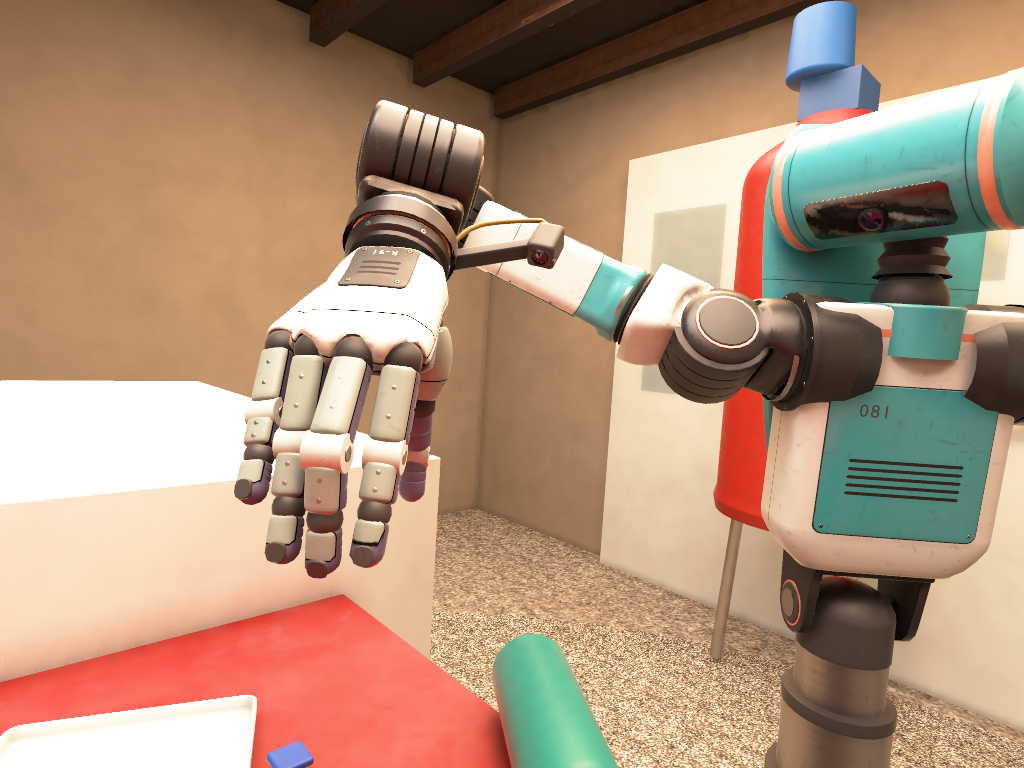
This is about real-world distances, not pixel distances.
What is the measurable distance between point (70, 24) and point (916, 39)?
3.282 m

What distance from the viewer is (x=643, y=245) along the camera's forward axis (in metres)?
2.965

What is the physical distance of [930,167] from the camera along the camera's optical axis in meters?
0.515

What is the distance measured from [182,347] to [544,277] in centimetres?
263.2

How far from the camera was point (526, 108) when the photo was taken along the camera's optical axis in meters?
3.577

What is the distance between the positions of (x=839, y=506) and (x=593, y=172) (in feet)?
9.822

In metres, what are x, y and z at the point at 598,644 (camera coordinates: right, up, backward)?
(0.336, -1.013, -2.293)

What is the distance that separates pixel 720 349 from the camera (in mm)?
586

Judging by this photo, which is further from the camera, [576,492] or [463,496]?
[463,496]

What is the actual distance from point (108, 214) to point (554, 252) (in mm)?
2848

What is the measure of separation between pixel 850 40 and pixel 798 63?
153mm

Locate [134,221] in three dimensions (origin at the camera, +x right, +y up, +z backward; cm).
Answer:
(-165.3, 71.2, -258.3)

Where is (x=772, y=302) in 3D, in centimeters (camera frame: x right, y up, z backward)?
(27.1, 8.5, -61.4)

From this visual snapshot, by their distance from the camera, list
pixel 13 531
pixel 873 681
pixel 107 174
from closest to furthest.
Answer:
1. pixel 13 531
2. pixel 873 681
3. pixel 107 174

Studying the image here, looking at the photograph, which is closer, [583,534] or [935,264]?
[935,264]

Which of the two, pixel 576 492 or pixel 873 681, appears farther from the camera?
pixel 576 492

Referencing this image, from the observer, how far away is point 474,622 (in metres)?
2.409

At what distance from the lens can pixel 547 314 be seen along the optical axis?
357.0 cm

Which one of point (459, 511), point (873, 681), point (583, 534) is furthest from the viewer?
point (459, 511)

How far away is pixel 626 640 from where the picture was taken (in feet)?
7.672

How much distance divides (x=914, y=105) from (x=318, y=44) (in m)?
3.099

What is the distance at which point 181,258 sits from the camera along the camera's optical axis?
2.719m

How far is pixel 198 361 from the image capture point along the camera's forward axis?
2807 mm
